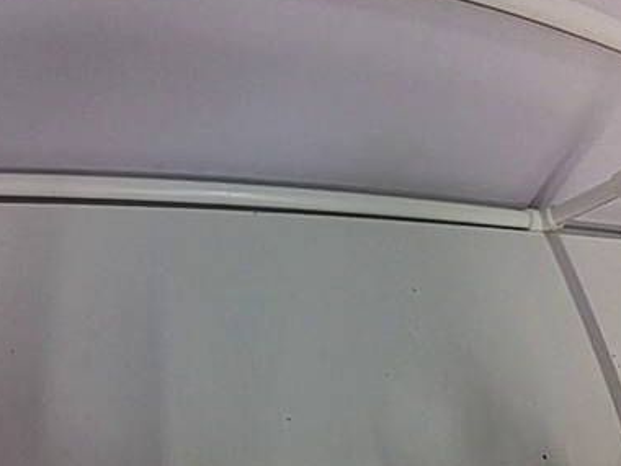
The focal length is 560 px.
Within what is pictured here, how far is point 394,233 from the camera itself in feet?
2.097

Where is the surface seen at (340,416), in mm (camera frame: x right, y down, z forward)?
(26, 161, 471)

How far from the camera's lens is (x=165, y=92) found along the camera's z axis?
528mm

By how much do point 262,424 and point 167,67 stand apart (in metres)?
0.337

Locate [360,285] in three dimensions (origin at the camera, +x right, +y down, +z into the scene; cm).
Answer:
(5.2, 5.4, 57.5)

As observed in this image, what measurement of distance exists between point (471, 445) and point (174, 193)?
1.301ft

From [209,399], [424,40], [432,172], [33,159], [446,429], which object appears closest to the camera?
[209,399]

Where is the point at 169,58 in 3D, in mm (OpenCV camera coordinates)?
(-134, -166, 500)

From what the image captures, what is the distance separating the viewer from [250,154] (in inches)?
23.80

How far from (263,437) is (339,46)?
36.2 cm

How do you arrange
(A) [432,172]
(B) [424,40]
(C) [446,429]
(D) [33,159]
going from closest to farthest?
(C) [446,429], (B) [424,40], (D) [33,159], (A) [432,172]

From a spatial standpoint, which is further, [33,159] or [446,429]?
[33,159]

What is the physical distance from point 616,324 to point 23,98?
29.18 inches

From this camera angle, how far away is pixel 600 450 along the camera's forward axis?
506 millimetres

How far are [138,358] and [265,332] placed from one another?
12.1 cm

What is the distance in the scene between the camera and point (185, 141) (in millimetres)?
577

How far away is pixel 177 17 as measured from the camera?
1.536ft

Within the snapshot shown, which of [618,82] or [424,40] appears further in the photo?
[618,82]

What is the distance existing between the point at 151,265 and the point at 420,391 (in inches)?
11.29

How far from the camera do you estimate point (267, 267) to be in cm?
56.1

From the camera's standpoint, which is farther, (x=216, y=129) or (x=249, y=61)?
(x=216, y=129)

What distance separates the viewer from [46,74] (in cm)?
48.6

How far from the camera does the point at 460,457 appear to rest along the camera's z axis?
0.470m
